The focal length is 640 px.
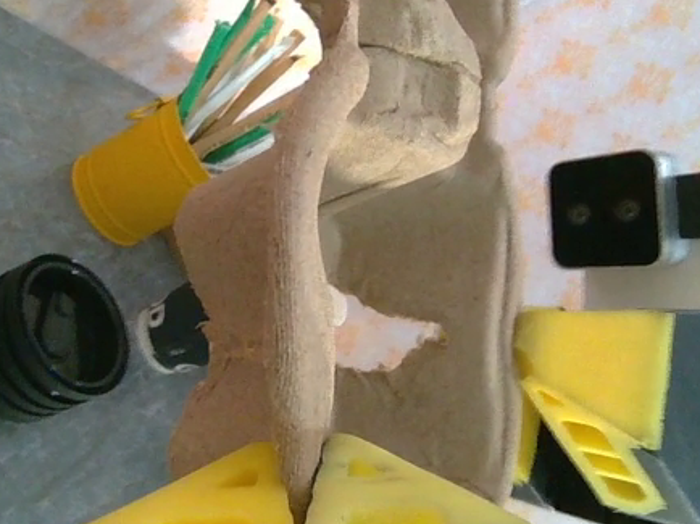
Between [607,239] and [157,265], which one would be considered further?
[157,265]

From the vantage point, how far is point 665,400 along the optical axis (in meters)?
0.151

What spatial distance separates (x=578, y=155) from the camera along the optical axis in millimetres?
810

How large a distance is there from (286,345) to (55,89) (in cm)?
57.0

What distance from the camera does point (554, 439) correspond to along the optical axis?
0.694 ft

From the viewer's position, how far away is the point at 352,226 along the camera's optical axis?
0.504 ft

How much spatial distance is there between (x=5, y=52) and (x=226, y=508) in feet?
1.837

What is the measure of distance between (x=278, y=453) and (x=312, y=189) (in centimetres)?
3.4

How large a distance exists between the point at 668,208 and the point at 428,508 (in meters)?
0.188

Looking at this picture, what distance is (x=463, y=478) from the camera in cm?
14.9

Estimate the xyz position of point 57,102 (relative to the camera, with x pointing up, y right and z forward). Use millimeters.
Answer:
(145, -266, 551)

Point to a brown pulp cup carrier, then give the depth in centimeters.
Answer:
(344, 171), 11.8 centimeters

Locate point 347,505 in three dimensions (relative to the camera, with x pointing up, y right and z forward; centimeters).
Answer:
(-2.7, 0.0, 7.1)

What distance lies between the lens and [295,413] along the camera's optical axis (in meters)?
0.080

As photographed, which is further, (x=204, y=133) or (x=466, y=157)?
(x=204, y=133)

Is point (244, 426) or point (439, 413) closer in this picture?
point (244, 426)

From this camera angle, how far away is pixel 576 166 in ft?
0.793

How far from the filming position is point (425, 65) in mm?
118
